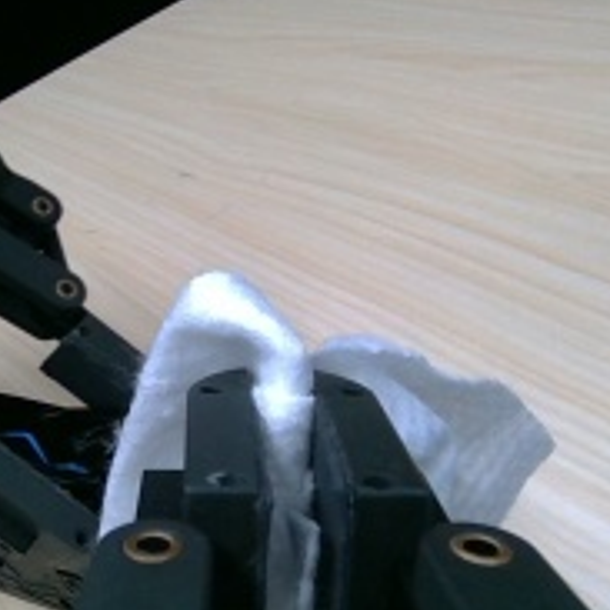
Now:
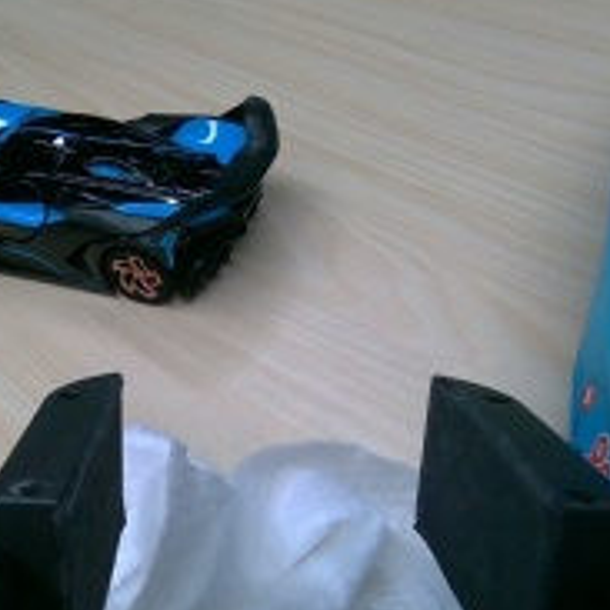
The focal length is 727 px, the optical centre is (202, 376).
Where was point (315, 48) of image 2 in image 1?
[442, 263]
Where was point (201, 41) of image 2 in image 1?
[307, 253]
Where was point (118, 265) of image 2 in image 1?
out of view
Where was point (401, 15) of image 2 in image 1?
[541, 211]
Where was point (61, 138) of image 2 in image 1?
hidden
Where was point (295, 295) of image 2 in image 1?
out of view
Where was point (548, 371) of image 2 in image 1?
out of view
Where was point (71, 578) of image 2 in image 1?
on the gripper
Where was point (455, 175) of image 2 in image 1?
out of view
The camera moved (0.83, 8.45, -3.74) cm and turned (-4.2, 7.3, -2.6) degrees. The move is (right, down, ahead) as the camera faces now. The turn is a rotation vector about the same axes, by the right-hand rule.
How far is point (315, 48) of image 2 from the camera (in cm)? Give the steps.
Match in image 1: (442, 263)
Lens distortion: small
With the camera's turn undone = (442, 263) rotated by (4.2, -7.3, 2.6) degrees = (351, 221)
Shift in y = 221 - 48 = 173 px
Pixels from centre = 221 - 376 = -155 px
Depth = (focal length · move down - pixels from centre · move ahead) / shift = (727 · 8.45 - (-155) · (-3.74)) / 173 = (6143.15 - 579.7) / 173 = 5563.45 / 173 = 32.2 cm
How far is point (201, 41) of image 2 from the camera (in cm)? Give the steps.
Match in image 1: (307, 253)
Lens distortion: small
With the camera's turn undone = (307, 253) rotated by (4.2, -7.3, 2.6) degrees = (221, 202)
Shift in y = 202 - 41 = 161 px
Pixels from centre = 202 - 376 = -174 px
Depth = (focal length · move down - pixels from centre · move ahead) / shift = (727 · 8.45 - (-174) · (-3.74)) / 161 = (6143.15 - 650.76) / 161 = 5492.39 / 161 = 34.1 cm
